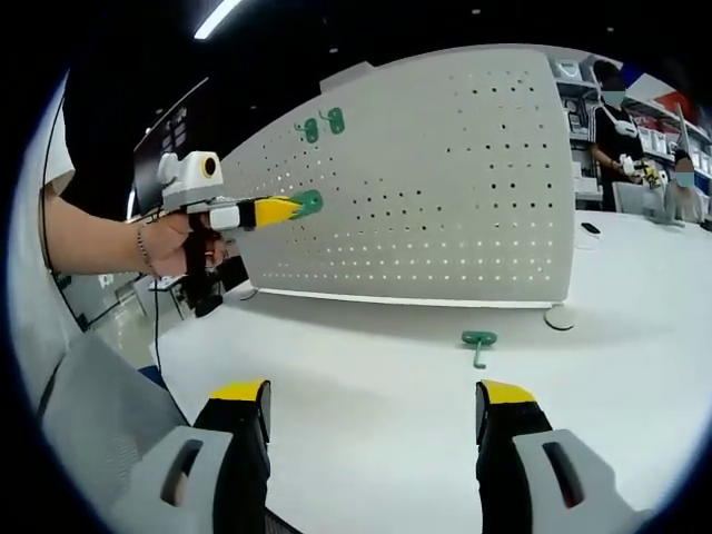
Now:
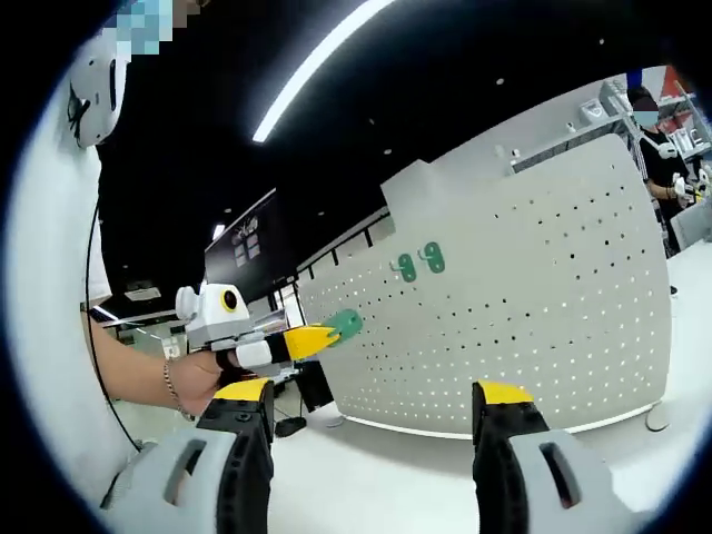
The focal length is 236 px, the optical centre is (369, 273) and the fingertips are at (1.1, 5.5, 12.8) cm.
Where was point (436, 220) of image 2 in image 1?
[345, 91]
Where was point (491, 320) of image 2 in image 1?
[399, 191]
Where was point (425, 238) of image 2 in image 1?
[331, 105]
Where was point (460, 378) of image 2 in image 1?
[368, 248]
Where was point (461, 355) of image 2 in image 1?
[370, 224]
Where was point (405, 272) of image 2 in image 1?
[309, 133]
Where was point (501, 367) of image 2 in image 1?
[409, 240]
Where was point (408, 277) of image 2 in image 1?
[311, 139]
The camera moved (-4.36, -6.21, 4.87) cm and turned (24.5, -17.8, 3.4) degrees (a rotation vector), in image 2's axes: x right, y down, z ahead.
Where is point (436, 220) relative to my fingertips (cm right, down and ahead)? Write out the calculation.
In image 1: (345, 91)
Lens distortion: too large to triangulate
Depth by eye ≈ 31.7 cm
Right of the camera ≈ 9.5 cm
Down from the camera ≈ -7.5 cm
Offset = (right, down, depth) - fingertips = (9.5, -7.5, 31.7) - (1.1, 5.5, 12.8) = (8.4, -13.0, 18.9) cm
Between the fingers? no
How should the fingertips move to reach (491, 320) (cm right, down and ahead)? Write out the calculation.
In image 1: (399, 191)
Lens distortion: too large to triangulate
Depth by eye ≈ 27.9 cm
Right of the camera ≈ 16.1 cm
Down from the camera ≈ 6.3 cm
Offset = (right, down, depth) - fingertips = (16.1, 6.3, 27.9) - (1.1, 5.5, 12.8) = (15.0, 0.8, 15.1) cm
Between the fingers? no
